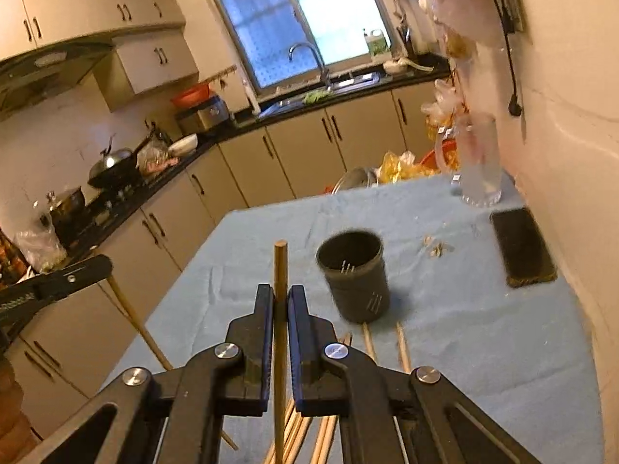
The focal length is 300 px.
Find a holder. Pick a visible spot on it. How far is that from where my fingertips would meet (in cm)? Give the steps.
Where the fingertips would meet: at (279, 297), depth: about 12.9 cm
Holder: at (354, 280), depth: about 31.4 cm
Ahead = object depth - fingertip depth = 31.4 - 12.9 = 18.5 cm
Right of the fingertips: about 8.4 cm
Down from the fingertips: about 3.5 cm
Total distance = sqrt(ahead^2 + right^2 + down^2) = sqrt(18.5^2 + 8.4^2 + 3.5^2) = 20.6 cm
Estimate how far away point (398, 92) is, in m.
1.284
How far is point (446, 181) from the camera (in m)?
0.535
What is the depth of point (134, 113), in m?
1.830
